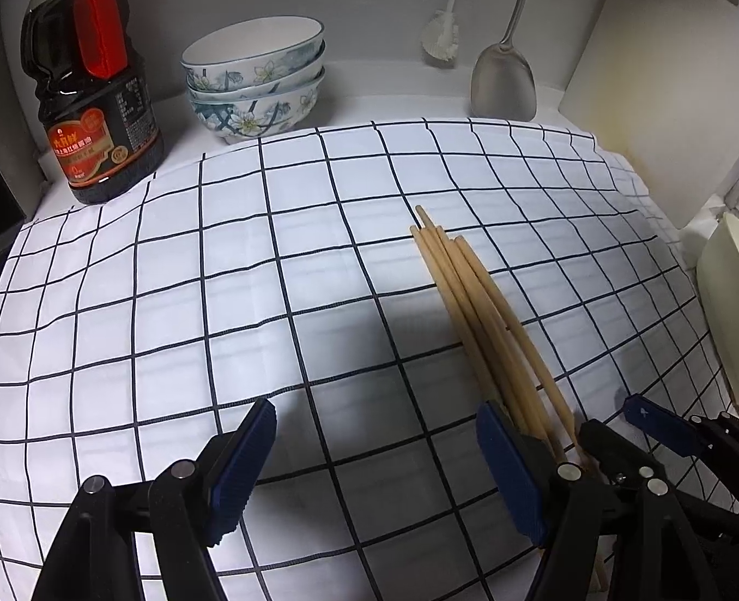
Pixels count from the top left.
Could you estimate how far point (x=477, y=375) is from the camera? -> 16.5 centimeters
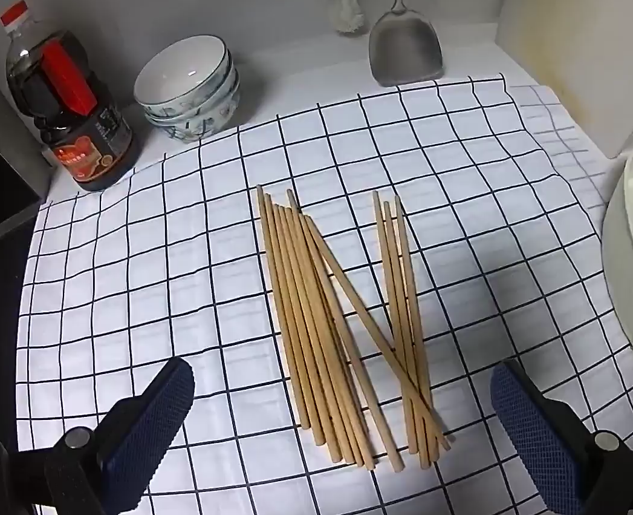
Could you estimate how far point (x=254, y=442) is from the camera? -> 26.2 centimeters
